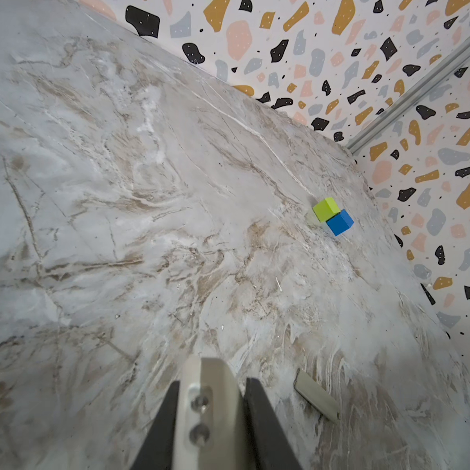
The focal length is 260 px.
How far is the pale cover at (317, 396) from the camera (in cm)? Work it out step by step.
True size ≈ 6.6 cm
Endpoints: (296, 377), (338, 415)
Size in pixels = √((338 - 296)² + (415 - 377)²) = 57 px
Distance from the camera = focal length × true size / size in pixels = 260 × 6.6 / 57 = 30.1 cm
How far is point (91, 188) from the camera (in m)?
0.253
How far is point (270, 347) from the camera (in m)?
0.286
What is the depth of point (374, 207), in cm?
67.1
